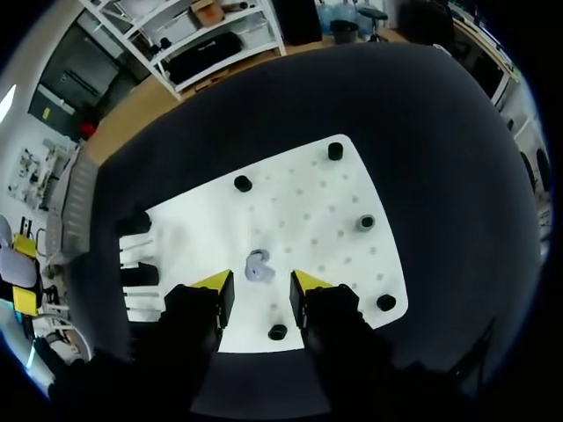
Does the spot at (196,190) lie beyond 0.3m of the camera? (yes/no)
no
Is it more than 0.21m from the camera to the board among black pegs at pixel (331,221)? (yes/no)
no
What is the depth value of the spot at (356,261) (metres)? Use a full sentence.
From the lens, the spot at (356,261) is about 0.119m away.
Where along the depth axis is the spot at (162,244), counting from the camera (metres)? Use a full sentence.
The spot at (162,244) sits 0.169m from the camera.
How far does the spot at (311,249) lie from the point of view of this shot (metres)? Use a full sentence.
The range from the camera to the spot at (311,249) is 0.131m.
What is the depth value of the spot at (196,219) (metres)? Use a full sentence.
The distance between the lens and the spot at (196,219) is 0.165m.
Distance from camera: which is greater, the spot at (163,184) or the spot at (229,338)? Use a full sentence.
Between the spot at (163,184) and the spot at (229,338), the object deeper in the scene is the spot at (163,184).
